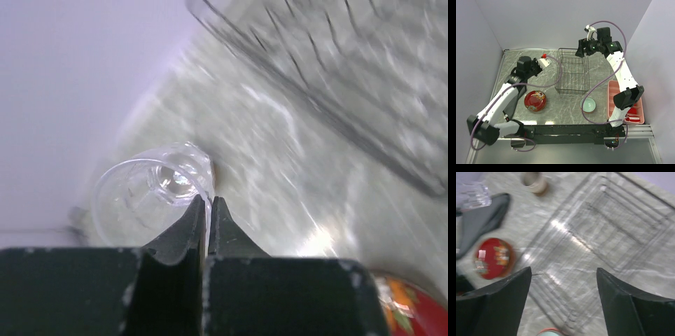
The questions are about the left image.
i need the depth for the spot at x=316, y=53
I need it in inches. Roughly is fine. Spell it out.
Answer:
sixteen inches
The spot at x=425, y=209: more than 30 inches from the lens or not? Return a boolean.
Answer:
false
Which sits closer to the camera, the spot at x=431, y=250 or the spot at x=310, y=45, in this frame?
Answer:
the spot at x=431, y=250
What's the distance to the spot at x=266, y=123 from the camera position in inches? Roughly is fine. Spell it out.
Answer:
seventeen inches
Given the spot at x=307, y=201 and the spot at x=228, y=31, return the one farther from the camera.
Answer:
the spot at x=228, y=31
